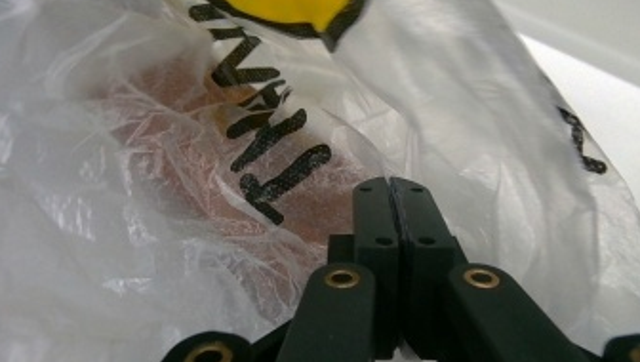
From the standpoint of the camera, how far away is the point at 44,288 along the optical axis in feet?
0.542

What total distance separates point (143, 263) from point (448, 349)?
13.6 cm

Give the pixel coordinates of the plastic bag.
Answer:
(140,206)

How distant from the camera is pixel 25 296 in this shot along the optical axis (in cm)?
16.3

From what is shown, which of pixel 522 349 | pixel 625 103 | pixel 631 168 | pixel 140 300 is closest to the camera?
pixel 522 349

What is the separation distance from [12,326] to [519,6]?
320 millimetres

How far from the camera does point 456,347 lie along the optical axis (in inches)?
2.69

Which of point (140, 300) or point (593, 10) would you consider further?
point (593, 10)

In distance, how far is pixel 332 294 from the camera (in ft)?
0.225

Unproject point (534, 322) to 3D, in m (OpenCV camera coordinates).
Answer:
(0.032, 0.021, 0.058)

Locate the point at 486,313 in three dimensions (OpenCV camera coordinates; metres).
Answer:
(0.026, 0.020, 0.061)

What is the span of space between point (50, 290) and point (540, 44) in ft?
0.964

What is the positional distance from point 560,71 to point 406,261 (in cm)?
22.3

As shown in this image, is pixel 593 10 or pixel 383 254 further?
pixel 593 10

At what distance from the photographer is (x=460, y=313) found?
0.065m

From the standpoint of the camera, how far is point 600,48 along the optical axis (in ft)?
0.825

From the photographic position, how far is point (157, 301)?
16.1cm

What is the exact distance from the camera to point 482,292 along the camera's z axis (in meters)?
0.066
